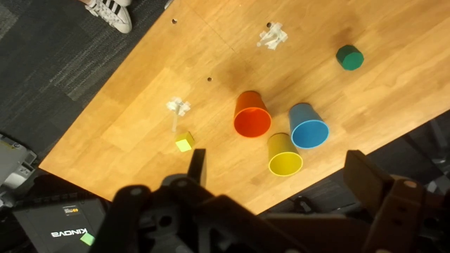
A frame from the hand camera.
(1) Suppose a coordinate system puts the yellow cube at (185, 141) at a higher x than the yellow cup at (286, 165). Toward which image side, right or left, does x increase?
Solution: Left
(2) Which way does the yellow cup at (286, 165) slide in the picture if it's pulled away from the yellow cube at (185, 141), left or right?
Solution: Right
